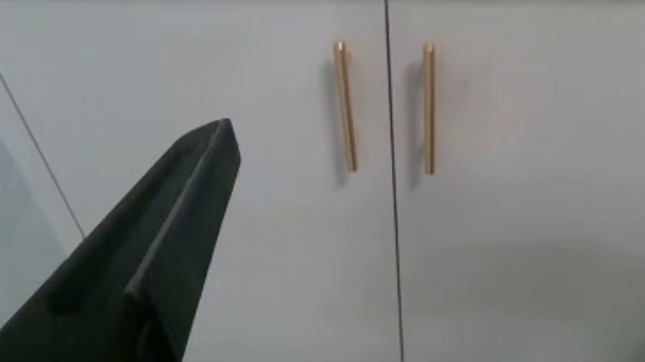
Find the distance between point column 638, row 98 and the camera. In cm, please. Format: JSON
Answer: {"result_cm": 51.0}
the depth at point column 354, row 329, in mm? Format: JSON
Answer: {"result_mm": 844}
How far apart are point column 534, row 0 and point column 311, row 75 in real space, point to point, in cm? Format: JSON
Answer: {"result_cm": 22.0}
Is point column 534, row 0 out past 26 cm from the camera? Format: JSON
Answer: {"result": true}
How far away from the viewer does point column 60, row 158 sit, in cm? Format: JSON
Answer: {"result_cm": 69.9}
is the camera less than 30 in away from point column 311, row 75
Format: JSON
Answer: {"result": true}
